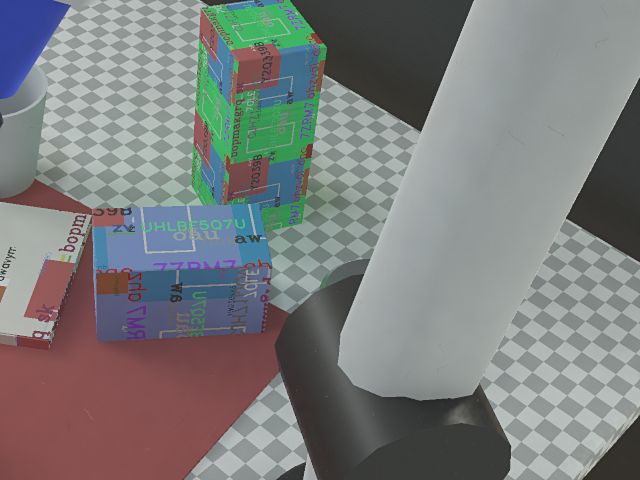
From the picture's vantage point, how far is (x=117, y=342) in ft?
2.862

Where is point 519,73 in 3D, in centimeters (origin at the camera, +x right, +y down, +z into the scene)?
(8.0, -6.7, 47.6)

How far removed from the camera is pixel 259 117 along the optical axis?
89.5 cm

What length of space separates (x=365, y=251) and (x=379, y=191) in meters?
0.081

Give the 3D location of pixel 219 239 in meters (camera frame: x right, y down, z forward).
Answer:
(-0.073, 0.000, 0.861)

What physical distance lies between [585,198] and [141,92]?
422 millimetres

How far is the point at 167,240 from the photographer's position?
2.800 ft

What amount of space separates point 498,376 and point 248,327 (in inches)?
7.59

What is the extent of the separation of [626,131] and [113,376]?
47.9 centimetres

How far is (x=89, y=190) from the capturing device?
99.7cm

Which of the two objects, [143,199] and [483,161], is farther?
[143,199]

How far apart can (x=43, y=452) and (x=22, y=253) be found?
0.184 m

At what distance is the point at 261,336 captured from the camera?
893 millimetres

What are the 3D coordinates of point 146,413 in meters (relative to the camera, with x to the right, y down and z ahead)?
(-0.121, 0.121, 0.827)

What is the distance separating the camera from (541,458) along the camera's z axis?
2.763 ft

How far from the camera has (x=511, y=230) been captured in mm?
521

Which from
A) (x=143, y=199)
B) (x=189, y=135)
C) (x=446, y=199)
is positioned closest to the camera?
(x=446, y=199)

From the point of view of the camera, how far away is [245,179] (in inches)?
36.70

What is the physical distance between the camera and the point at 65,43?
115.1 cm

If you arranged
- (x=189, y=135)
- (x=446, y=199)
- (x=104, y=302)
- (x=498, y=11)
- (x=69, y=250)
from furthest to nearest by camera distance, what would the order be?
(x=189, y=135) > (x=69, y=250) > (x=104, y=302) > (x=446, y=199) > (x=498, y=11)

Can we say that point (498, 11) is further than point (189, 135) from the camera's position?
No

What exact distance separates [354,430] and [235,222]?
1.034ft

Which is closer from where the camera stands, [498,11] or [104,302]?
[498,11]
